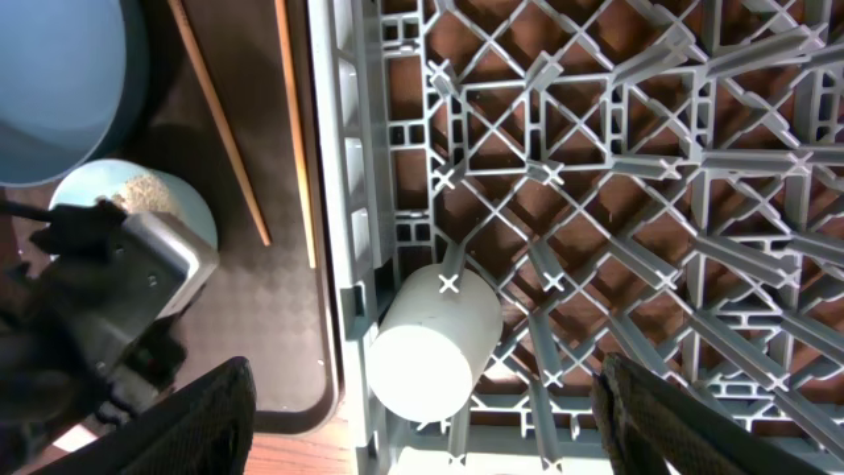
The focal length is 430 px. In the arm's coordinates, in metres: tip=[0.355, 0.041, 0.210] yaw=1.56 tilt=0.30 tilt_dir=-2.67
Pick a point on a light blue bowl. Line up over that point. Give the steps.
Light blue bowl: at (74, 54)
Where the gripper would land: (462, 237)
Offset right in the picture ≈ -0.298 m
Offset up in the picture ≈ 0.132 m
Picture right, in the arm's axes = (cos(yaw), sin(yaw)) = (cos(1.56), sin(1.56)) = (0.011, 1.000)
Picture up, in the arm's axes = (-sin(yaw), cos(yaw)) = (-1.000, 0.011)
Move = offset right × picture right + offset up × picture up = -0.298 × (0.011, 1.000) + 0.132 × (-1.000, 0.011) = (-0.135, -0.297) m
Goal = tip + move = (0.355, 0.041) + (-0.135, -0.297) = (0.220, -0.256) m
Distance to move = √((-0.135)² + (-0.297)²) = 0.326 m
Lined up before the move (within 0.02 m)? 0.326 ≥ 0.02, so no
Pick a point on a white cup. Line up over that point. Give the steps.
White cup: at (431, 348)
Where the gripper would land: (462, 237)
Offset right in the picture ≈ -0.012 m
Offset up in the picture ≈ -0.046 m
Picture right, in the arm's axes = (cos(yaw), sin(yaw)) = (cos(1.56), sin(1.56)) = (0.011, 1.000)
Picture up, in the arm's axes = (-sin(yaw), cos(yaw)) = (-1.000, 0.011)
Move = offset right × picture right + offset up × picture up = -0.012 × (0.011, 1.000) + (-0.046) × (-1.000, 0.011) = (0.046, -0.013) m
Goal = tip + move = (0.355, 0.041) + (0.046, -0.013) = (0.401, 0.028) m
Distance to move = √(0.046² + (-0.013)²) = 0.048 m
Lined up before the move (within 0.02 m)? 0.048 ≥ 0.02, so no
